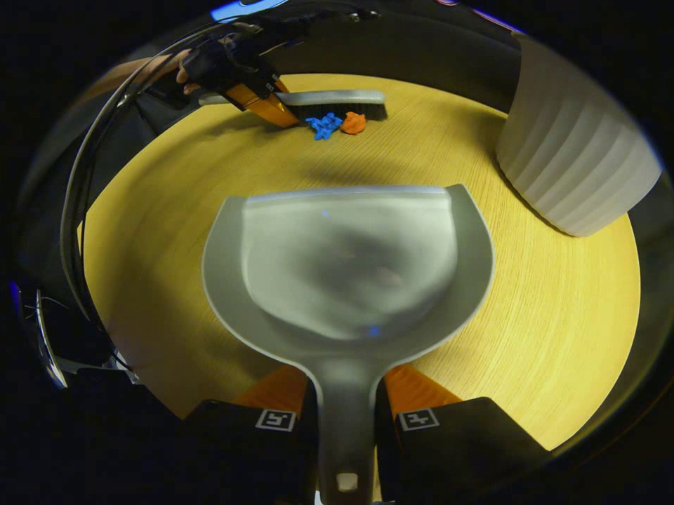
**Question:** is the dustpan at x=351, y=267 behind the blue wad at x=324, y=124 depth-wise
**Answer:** no

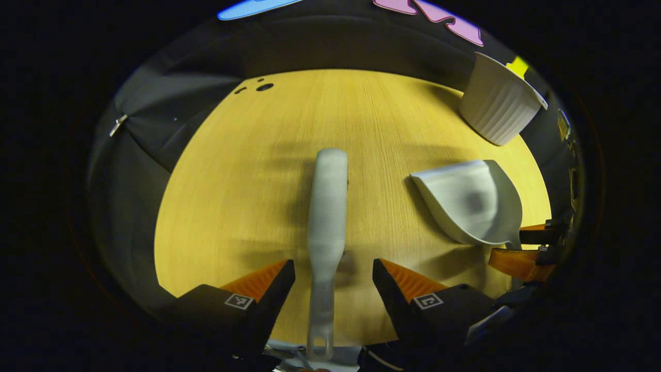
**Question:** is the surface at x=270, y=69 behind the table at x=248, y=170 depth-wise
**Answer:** yes

